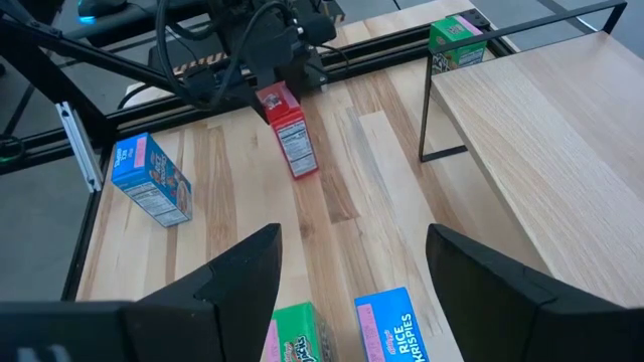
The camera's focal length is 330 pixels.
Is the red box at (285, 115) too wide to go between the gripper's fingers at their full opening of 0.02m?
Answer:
yes
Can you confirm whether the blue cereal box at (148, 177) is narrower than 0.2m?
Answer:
yes
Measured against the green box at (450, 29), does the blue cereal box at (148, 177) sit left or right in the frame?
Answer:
left
